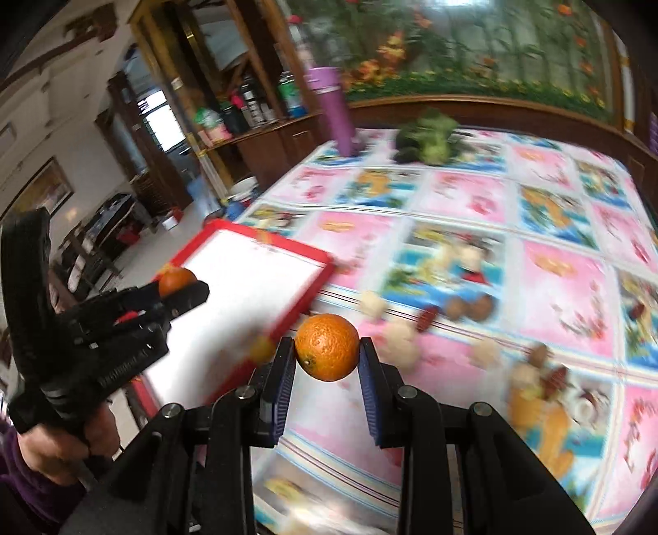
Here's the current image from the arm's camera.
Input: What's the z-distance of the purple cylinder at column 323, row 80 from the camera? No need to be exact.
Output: Its depth is about 0.39 metres.
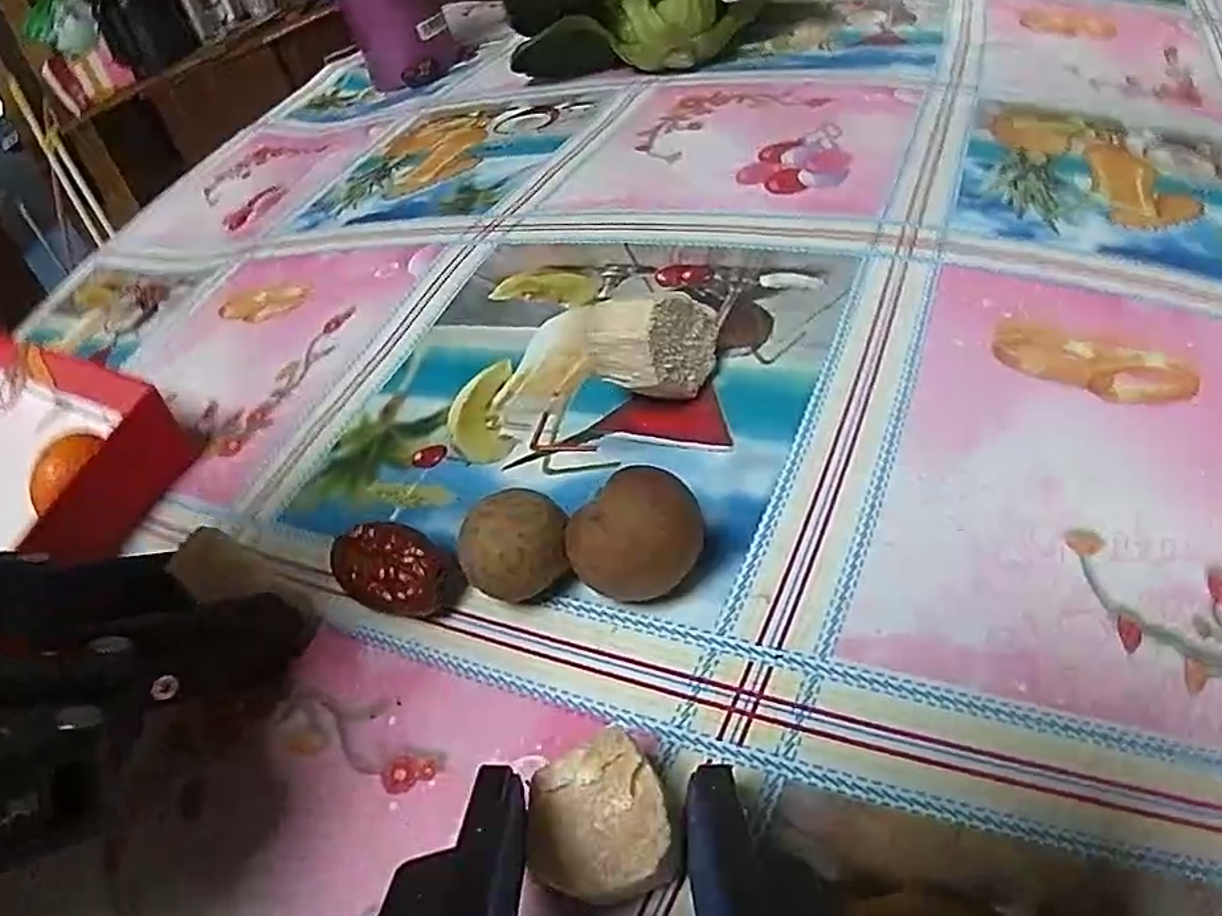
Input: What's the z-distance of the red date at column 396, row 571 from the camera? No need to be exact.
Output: Its depth is about 0.16 metres.
